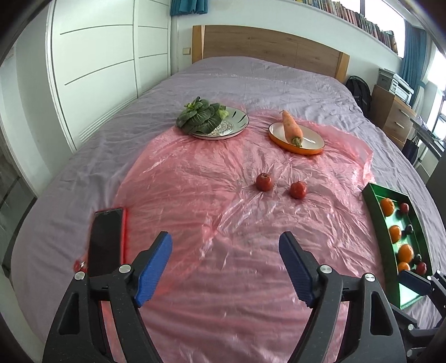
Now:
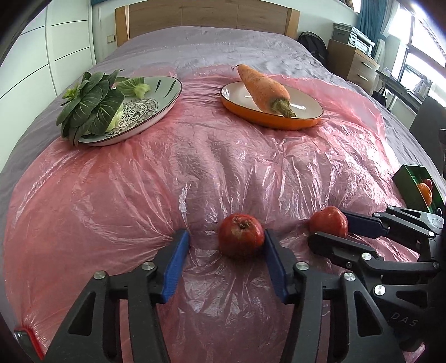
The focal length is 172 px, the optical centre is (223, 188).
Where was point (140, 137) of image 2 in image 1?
[226, 141]
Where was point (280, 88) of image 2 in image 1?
[298, 131]
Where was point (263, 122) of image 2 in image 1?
[285, 148]
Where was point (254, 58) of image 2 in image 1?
[300, 101]
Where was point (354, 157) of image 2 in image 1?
[331, 173]
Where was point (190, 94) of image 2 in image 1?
[252, 125]
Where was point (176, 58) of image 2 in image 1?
[244, 92]
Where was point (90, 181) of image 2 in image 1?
[203, 151]
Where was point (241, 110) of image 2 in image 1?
[276, 140]
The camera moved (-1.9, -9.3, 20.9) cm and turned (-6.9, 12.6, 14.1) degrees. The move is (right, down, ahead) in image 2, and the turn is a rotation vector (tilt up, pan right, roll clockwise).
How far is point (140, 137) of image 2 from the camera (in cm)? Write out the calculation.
In image 1: (226, 141)
Lens distortion: too large to triangulate
Estimated depth ≈ 16.9 cm
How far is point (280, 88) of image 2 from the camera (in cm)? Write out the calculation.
In image 1: (298, 131)
Lens distortion: too large to triangulate
Estimated depth ≈ 19.8 cm
